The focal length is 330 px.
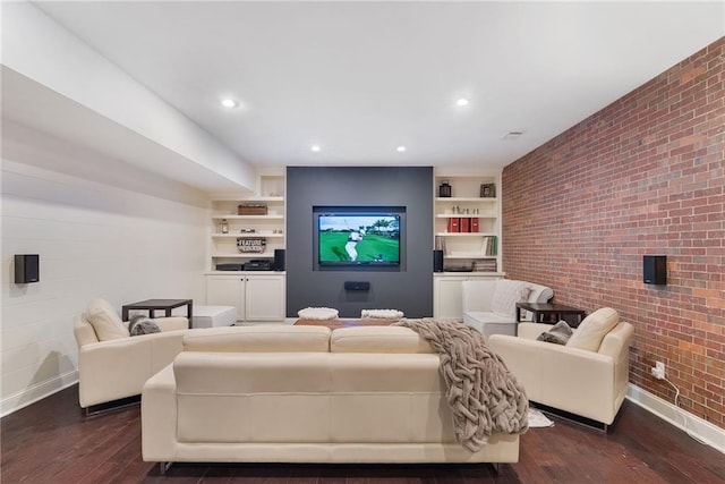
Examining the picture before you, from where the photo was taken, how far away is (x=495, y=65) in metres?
2.42

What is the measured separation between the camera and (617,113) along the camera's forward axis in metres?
3.00

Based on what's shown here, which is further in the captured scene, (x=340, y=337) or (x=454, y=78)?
(x=454, y=78)

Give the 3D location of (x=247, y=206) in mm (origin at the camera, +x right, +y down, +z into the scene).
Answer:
(-1966, -600, 5684)

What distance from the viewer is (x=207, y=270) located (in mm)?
5578

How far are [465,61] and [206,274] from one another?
4.83 metres

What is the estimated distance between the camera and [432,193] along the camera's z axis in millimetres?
5531

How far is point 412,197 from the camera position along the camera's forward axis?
5.53 m

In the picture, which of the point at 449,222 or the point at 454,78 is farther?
the point at 449,222

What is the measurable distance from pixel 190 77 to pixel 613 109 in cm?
367

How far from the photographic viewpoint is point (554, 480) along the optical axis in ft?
6.01

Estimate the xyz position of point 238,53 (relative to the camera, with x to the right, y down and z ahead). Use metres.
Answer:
(-0.86, -1.30, 2.29)

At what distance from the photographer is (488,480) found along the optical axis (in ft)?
6.02

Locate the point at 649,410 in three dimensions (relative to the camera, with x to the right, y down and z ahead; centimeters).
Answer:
(225, 132, 261)

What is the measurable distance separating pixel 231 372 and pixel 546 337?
7.76 ft

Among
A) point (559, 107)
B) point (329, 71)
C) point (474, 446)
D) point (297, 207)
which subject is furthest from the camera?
point (297, 207)

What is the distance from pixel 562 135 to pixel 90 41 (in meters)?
4.44

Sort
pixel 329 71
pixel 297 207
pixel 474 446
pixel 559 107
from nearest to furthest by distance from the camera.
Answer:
pixel 474 446
pixel 329 71
pixel 559 107
pixel 297 207

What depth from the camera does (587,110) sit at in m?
3.23

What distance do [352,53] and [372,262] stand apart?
3.62 meters

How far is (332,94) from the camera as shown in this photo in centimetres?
290

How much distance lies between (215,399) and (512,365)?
2.16m

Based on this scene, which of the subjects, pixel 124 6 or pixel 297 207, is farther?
pixel 297 207
